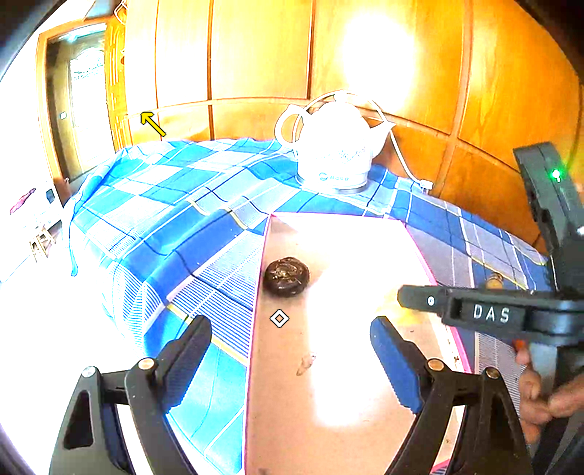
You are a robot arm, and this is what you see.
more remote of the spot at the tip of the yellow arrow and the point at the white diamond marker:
spot at the tip of the yellow arrow
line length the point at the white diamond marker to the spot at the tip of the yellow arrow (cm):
121.6
